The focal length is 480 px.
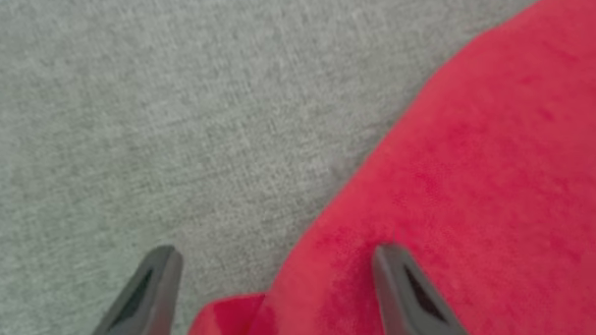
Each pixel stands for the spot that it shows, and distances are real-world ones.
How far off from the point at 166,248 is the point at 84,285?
27mm

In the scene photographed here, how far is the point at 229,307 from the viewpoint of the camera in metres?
0.10

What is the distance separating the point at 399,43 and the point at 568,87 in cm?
4.2

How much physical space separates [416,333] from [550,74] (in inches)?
3.14

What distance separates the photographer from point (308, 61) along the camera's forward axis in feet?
0.41

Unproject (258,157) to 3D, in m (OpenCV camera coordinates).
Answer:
(-0.010, -0.002, 0.118)

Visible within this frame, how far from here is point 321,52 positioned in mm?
126

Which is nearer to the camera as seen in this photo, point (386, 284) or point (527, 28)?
point (386, 284)

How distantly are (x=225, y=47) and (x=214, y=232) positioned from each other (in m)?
0.05

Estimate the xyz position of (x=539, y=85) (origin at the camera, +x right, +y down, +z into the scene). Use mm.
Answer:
(59, -20, 123)

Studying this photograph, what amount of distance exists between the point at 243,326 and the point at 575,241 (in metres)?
0.08

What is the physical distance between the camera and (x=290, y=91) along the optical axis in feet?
0.40

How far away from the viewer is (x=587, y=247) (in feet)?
0.39

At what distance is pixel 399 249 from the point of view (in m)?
0.10

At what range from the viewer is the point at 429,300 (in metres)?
0.09

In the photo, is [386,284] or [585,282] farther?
[585,282]

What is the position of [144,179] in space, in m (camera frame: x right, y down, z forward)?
(-0.036, 0.003, 0.113)

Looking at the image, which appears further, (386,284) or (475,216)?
(475,216)

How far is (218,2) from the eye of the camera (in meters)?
0.12

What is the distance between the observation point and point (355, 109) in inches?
4.91

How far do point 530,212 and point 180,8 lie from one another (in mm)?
99
